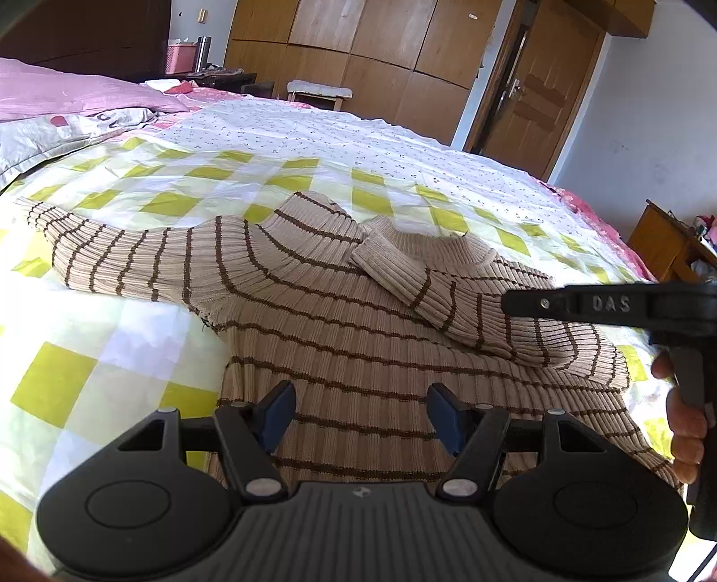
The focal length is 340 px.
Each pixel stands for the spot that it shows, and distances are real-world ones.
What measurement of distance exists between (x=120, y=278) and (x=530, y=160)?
3.18m

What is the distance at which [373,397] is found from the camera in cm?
19.3

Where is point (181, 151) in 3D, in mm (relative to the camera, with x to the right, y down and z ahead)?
(-318, -284, 480)

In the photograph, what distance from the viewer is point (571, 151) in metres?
2.44

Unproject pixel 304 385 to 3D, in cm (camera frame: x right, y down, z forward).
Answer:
(-3.3, 4.2, 18.7)

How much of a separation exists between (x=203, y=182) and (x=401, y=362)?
325mm

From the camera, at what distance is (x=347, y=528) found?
1.94 inches

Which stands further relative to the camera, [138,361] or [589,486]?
[138,361]

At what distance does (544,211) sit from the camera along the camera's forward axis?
725 mm

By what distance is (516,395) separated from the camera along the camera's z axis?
0.22 meters

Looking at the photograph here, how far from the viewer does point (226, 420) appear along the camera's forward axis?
0.283ft

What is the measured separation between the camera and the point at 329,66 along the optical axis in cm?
172.5

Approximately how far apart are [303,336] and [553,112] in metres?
3.17

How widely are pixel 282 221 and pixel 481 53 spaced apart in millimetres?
2284

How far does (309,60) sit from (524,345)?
2237 millimetres

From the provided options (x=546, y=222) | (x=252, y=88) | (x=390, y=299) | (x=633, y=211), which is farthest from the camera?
(x=633, y=211)

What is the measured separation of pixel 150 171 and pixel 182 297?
30.7 centimetres

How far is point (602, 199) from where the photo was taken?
204.7 cm

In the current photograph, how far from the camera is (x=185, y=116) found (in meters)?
0.66

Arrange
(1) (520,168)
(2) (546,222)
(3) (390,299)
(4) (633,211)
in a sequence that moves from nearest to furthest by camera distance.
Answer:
(3) (390,299) < (2) (546,222) < (4) (633,211) < (1) (520,168)

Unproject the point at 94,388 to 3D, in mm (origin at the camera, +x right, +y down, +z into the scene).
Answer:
(-164, 47, 154)

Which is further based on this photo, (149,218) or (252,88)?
(252,88)

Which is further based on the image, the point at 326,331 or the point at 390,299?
the point at 390,299
